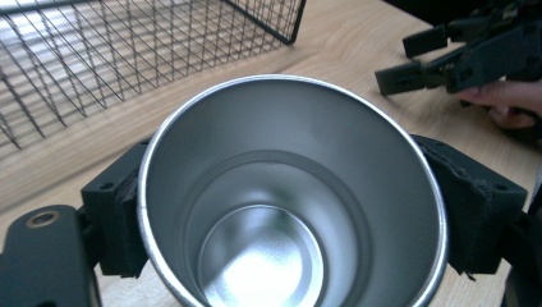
Which has more distance from the camera: the surface at (436, 123) or the surface at (230, 220)?
The surface at (436, 123)

Determine whether the surface at (119, 54) is located at a distance greater than 15 centimetres from the camera. (Y/N)
Y

From the camera, how far is the surface at (37, 230) (cm)?
Approximately 5.9 centimetres

